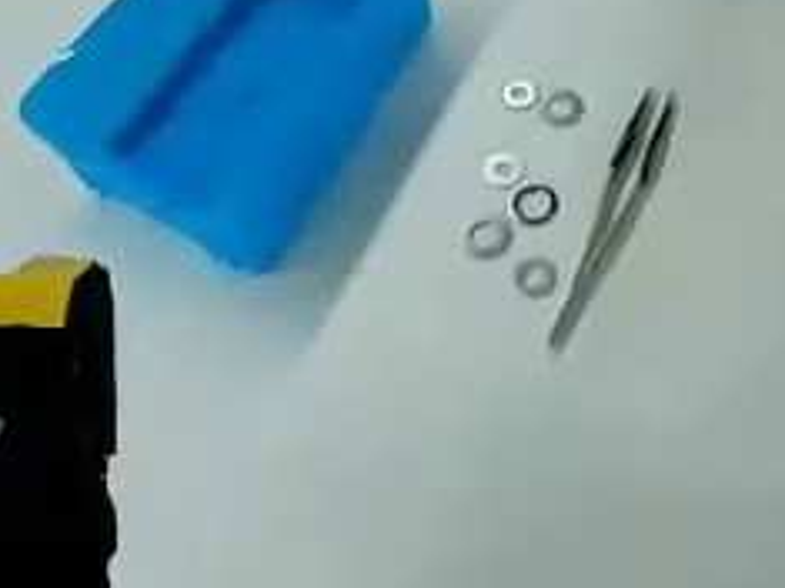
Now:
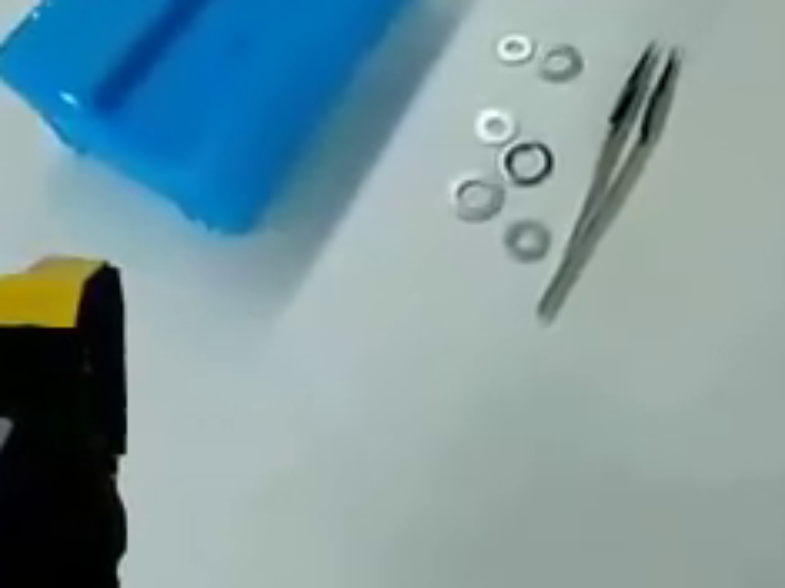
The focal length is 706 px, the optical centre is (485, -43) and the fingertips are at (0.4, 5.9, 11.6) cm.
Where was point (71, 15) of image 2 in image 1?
[95, 62]
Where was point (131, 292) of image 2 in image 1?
[125, 297]
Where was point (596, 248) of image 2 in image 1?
[600, 285]
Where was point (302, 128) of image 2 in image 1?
[320, 173]
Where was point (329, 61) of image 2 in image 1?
[344, 108]
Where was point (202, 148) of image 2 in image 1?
[224, 192]
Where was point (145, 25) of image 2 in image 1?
[163, 71]
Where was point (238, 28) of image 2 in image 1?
[254, 75]
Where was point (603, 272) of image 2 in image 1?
[608, 307]
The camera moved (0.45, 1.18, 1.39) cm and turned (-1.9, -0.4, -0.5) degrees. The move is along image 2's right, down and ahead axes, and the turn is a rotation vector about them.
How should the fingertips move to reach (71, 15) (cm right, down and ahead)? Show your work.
In image 1: (95, 62)
Lens distortion: too large to triangulate
Estimated depth ≈ 26.1 cm
Right of the camera ≈ -17.5 cm
Down from the camera ≈ 2.5 cm
Offset = (right, down, depth) - fingertips = (-17.5, 2.5, 26.1) - (0.4, 5.9, 11.6) = (-17.9, -3.4, 14.5) cm
If I closed now, would that point be between the fingertips? no
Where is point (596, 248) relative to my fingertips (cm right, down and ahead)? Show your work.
In image 1: (600, 285)
Lens distortion: too large to triangulate
Estimated depth ≈ 21.7 cm
Right of the camera ≈ 3.6 cm
Down from the camera ≈ 9.6 cm
Offset = (right, down, depth) - fingertips = (3.6, 9.6, 21.7) - (0.4, 5.9, 11.6) = (3.2, 3.7, 10.1) cm
If I closed now, would that point be between the fingertips? no
